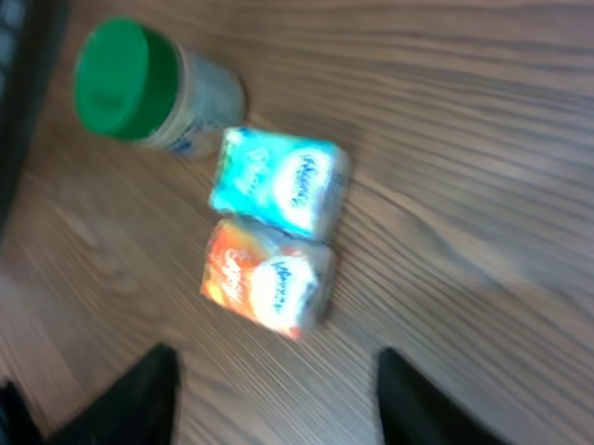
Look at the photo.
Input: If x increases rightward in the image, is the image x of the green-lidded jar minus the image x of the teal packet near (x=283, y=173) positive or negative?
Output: negative
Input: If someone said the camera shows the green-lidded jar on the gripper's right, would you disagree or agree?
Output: disagree
